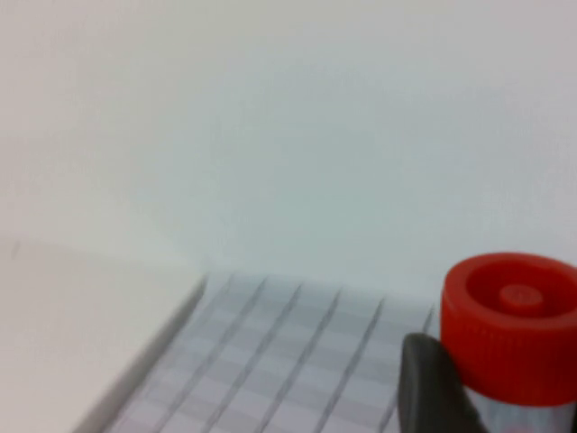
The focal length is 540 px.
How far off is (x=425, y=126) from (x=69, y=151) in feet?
1.400

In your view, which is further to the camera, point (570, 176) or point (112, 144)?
point (112, 144)

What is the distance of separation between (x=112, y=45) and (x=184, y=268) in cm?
28.5

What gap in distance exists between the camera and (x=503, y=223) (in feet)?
1.340

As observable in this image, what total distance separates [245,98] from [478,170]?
0.197 metres

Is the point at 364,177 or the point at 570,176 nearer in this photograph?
the point at 570,176

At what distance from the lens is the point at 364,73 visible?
0.384m

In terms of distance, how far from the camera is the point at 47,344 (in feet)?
2.161

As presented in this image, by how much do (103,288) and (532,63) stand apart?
1.880 feet

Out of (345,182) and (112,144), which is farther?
(112,144)

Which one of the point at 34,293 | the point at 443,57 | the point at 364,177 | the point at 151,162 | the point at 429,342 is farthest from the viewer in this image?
the point at 34,293

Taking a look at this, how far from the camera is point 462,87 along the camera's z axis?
1.162 feet

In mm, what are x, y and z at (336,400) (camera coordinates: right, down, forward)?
(46, 147, 451)

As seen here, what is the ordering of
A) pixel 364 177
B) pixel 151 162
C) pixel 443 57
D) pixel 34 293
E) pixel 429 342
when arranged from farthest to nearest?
1. pixel 34 293
2. pixel 151 162
3. pixel 364 177
4. pixel 443 57
5. pixel 429 342

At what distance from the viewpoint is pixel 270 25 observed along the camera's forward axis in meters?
0.397

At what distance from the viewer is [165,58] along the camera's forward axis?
47.7cm

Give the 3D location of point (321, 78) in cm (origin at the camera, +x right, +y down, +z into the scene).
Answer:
(3.0, -10.8, 40.6)

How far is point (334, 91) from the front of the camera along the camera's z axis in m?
0.408

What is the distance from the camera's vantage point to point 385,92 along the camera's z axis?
0.386 metres

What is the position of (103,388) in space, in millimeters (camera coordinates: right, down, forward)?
(-184, 171, 568)

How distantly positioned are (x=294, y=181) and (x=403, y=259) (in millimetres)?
121

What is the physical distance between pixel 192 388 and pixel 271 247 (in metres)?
0.162

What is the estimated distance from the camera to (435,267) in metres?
0.477
